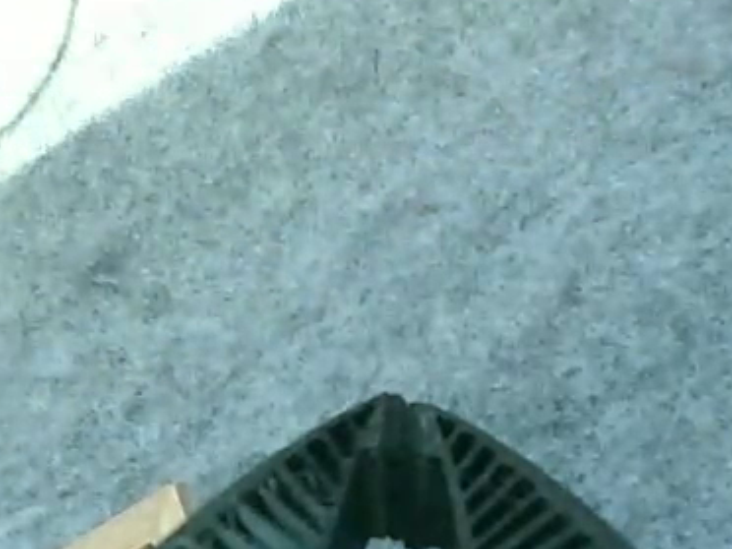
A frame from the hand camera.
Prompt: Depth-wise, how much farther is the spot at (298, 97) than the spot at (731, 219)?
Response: 5.2 centimeters

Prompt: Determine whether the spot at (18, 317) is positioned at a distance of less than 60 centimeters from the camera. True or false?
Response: true

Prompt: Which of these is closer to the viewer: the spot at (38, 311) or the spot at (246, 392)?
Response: the spot at (246, 392)

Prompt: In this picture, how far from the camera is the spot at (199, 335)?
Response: 21.5 centimeters

